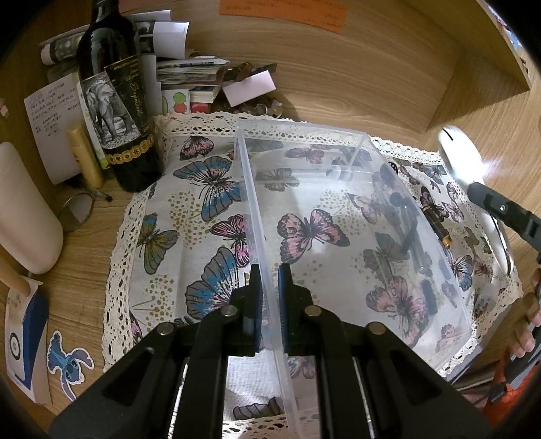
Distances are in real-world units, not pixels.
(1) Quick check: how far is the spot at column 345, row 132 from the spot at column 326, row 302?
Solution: 188 millimetres.
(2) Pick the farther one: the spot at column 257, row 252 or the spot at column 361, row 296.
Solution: The spot at column 361, row 296.
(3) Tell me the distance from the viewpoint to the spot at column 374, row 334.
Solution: 60 millimetres.
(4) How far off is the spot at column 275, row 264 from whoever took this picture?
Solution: 188 millimetres.
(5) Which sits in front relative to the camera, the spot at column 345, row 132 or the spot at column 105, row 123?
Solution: The spot at column 105, row 123.
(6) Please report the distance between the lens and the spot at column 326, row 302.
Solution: 171 millimetres.
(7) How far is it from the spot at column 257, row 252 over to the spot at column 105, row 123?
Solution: 194 millimetres.
